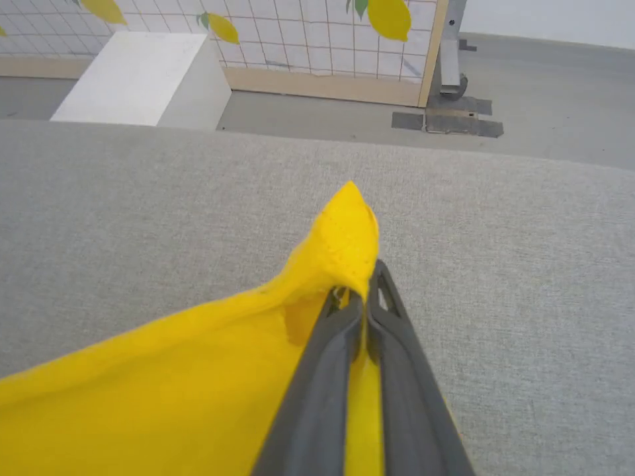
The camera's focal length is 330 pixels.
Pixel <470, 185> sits 9 in from the camera.
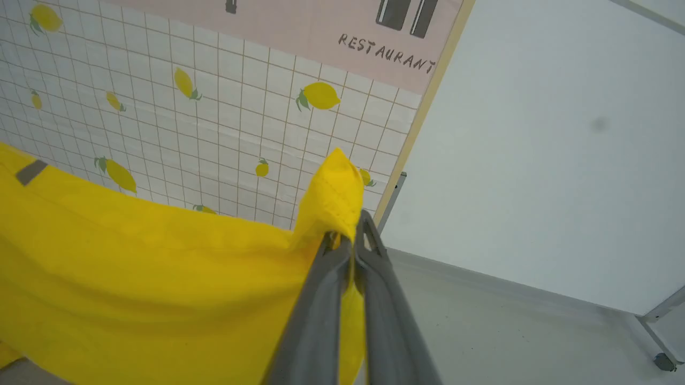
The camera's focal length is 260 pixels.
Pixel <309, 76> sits 19 in from the camera.
